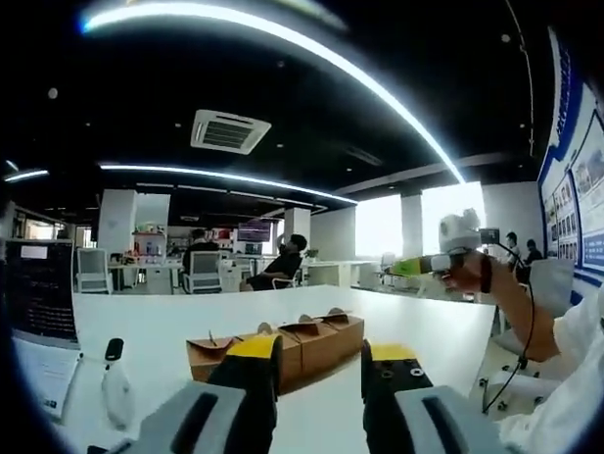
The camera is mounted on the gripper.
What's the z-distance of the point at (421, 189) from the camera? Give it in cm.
429.1 centimetres
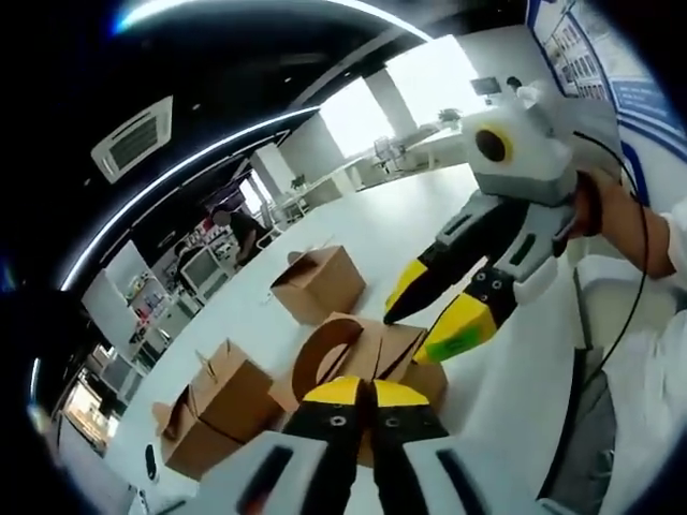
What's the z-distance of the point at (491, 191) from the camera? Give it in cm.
14.4 centimetres
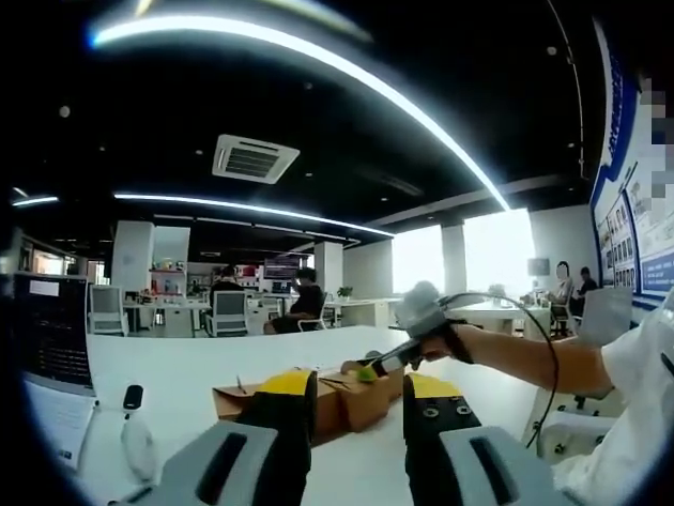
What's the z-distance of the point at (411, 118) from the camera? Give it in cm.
204.3 centimetres
